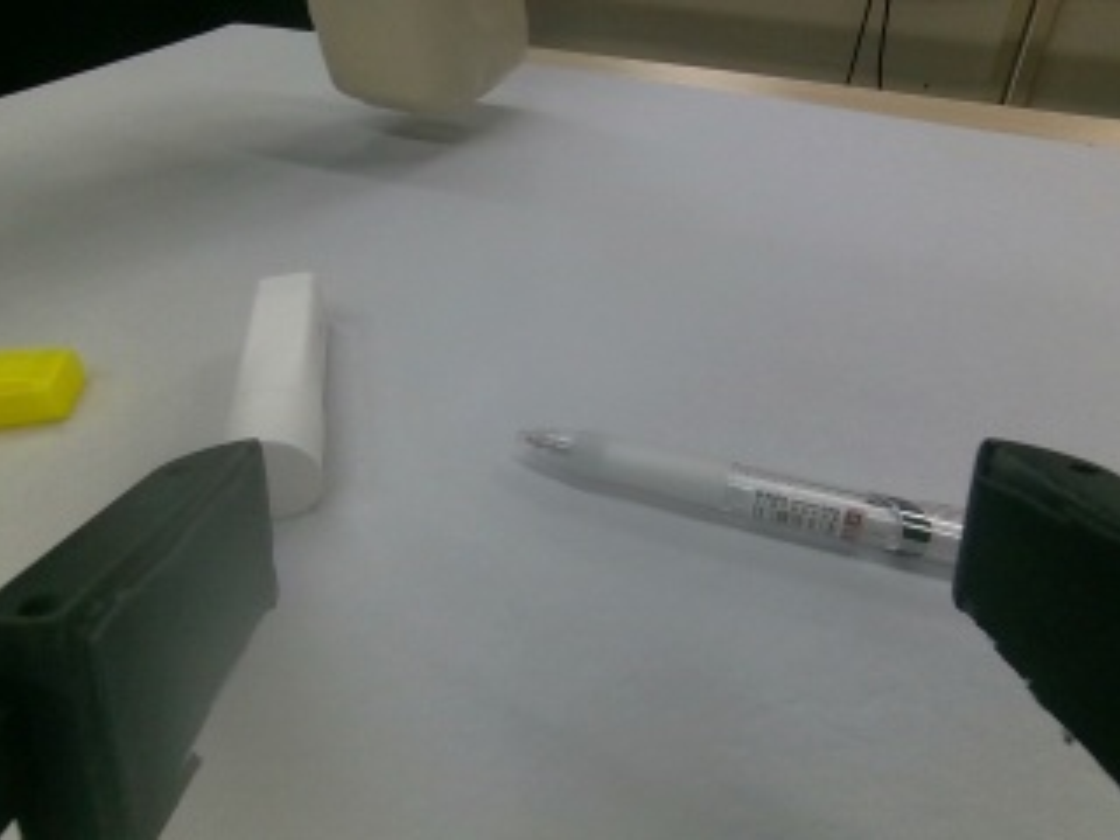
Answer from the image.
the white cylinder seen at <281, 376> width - 2.1 centimetres
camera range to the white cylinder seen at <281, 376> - 19.3 centimetres
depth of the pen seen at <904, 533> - 16.2 centimetres
